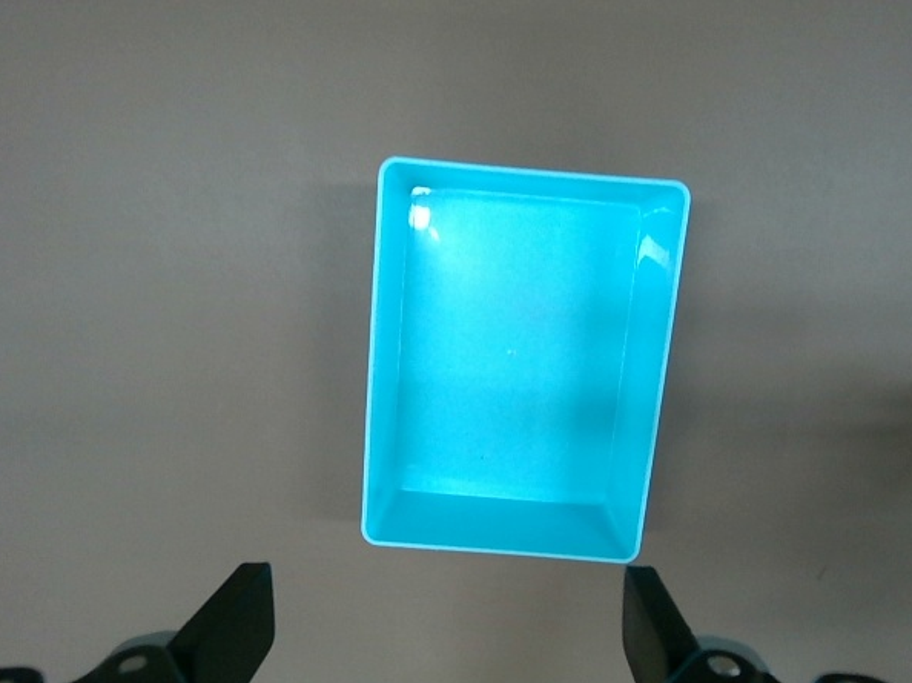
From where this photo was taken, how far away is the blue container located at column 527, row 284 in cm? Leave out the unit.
56.9
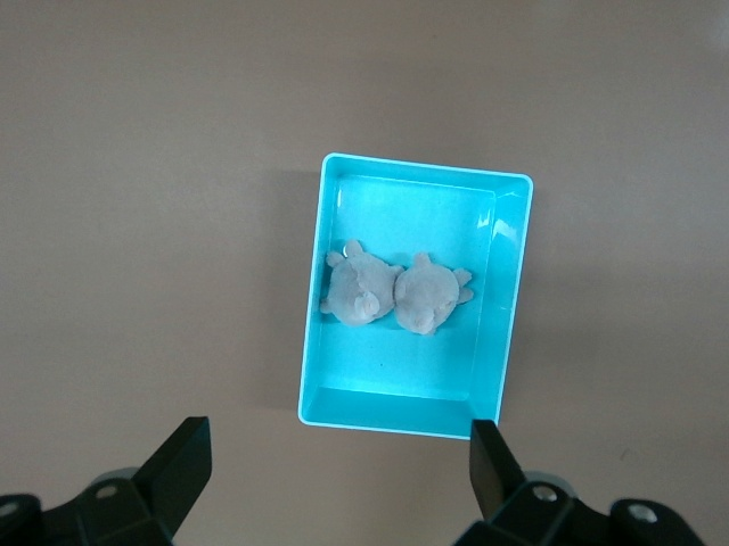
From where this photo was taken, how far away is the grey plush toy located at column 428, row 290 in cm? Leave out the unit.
54.3
